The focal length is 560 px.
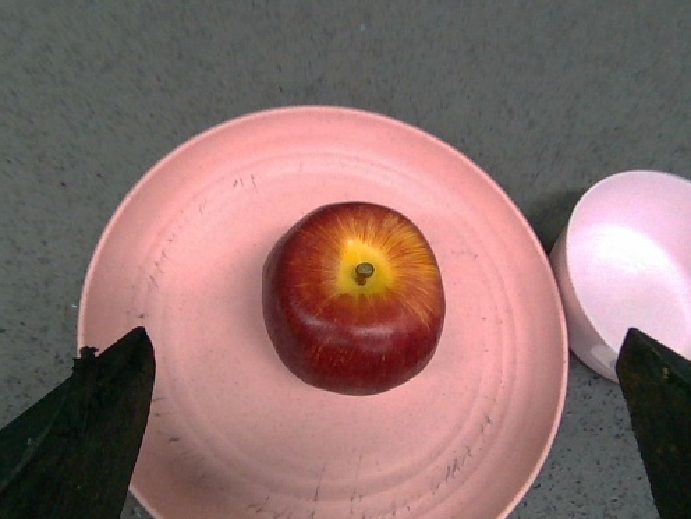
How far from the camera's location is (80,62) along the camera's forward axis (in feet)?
1.05

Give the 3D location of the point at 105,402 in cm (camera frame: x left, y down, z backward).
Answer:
(3.5, 2.1, -8.0)

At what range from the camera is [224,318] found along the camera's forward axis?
0.27 m

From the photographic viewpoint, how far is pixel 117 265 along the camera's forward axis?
0.25 meters

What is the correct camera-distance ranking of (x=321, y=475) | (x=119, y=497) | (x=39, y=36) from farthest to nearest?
(x=39, y=36), (x=321, y=475), (x=119, y=497)

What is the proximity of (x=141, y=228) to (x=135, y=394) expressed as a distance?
186 millimetres

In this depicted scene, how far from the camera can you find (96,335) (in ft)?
0.77

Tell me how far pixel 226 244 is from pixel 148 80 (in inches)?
4.78

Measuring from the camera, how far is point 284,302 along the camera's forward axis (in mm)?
213

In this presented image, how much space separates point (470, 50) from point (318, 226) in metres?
0.23

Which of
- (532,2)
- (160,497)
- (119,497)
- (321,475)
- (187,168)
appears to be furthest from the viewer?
(532,2)

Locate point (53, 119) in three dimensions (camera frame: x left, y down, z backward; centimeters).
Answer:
(16.3, -7.8, -30.1)

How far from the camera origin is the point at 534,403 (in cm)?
26.4

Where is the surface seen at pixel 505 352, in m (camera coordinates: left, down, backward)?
(-0.079, 0.046, -0.281)

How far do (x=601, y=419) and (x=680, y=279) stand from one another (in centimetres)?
9.9

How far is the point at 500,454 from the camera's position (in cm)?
25.7

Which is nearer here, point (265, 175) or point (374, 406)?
point (374, 406)

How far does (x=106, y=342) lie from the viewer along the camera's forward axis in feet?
0.78

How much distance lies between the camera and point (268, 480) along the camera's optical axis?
0.24m

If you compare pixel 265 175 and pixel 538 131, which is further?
pixel 538 131

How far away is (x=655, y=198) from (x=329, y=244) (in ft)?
0.68

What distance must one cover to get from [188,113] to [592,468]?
28.7 cm

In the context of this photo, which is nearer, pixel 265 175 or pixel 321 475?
pixel 321 475
